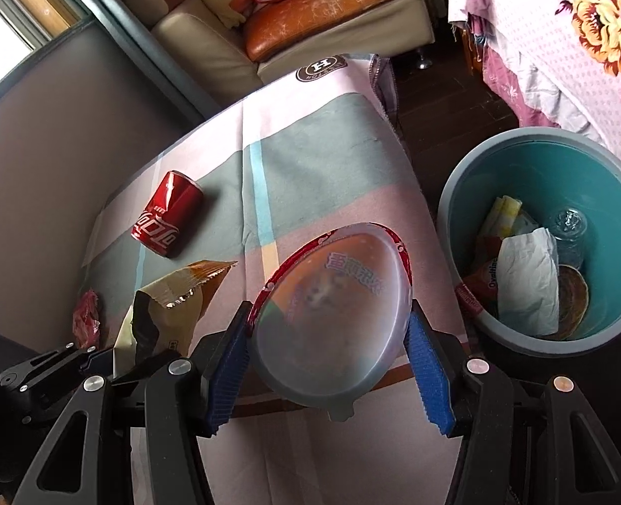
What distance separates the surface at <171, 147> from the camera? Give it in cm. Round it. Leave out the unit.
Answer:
50
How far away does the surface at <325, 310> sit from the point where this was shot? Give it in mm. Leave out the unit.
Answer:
109
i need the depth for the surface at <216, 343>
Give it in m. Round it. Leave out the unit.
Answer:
0.09
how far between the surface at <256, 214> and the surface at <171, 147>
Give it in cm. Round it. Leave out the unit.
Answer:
32
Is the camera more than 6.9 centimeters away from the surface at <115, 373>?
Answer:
Yes.
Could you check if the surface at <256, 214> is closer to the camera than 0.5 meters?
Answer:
Yes.
